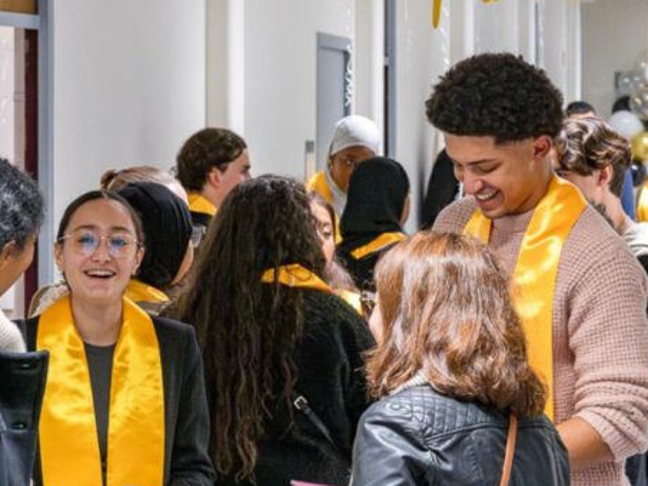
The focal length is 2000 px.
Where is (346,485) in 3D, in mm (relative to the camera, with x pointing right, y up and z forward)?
(43, -461, 3794)

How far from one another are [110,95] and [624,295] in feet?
14.0

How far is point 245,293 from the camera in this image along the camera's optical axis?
380 cm

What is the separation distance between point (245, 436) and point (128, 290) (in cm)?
47

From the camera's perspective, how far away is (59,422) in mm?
3586

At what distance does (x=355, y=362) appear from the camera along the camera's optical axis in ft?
12.7

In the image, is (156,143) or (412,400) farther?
(156,143)

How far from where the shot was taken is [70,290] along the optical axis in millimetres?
3700

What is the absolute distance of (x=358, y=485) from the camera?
267cm

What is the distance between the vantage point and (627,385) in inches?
123

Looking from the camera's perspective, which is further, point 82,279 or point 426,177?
point 426,177

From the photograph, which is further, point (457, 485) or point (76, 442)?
point (76, 442)

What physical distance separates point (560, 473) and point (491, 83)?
2.53 feet

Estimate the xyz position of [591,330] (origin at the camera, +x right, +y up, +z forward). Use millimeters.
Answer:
(428, -141, 3182)

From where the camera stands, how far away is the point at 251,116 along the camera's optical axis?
9063mm

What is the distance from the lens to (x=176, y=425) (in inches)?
144

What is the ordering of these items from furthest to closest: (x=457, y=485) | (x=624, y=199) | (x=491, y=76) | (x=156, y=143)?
1. (x=624, y=199)
2. (x=156, y=143)
3. (x=491, y=76)
4. (x=457, y=485)

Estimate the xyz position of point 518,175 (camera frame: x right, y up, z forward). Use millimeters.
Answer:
(323, 113, 3317)

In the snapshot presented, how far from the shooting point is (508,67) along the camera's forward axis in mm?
3305

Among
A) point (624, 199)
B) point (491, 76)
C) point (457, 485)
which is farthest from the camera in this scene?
point (624, 199)

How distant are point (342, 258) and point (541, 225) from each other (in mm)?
2718

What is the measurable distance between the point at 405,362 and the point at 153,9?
5.25 meters

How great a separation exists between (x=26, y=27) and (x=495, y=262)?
156 inches
